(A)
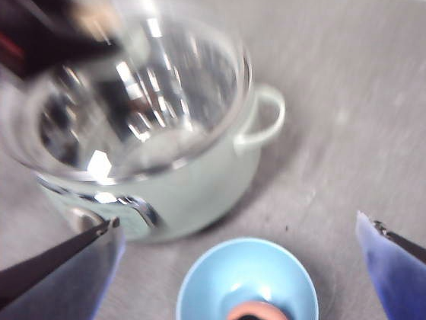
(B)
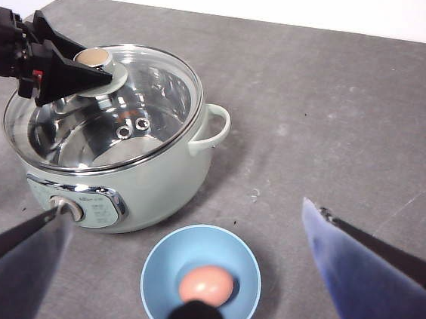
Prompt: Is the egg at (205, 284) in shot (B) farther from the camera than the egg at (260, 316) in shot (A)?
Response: yes

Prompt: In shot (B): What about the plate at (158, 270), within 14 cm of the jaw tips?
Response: no

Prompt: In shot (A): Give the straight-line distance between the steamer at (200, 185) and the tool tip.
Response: approx. 18.7 cm

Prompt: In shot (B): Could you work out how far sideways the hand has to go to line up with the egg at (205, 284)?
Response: right 1.7 cm

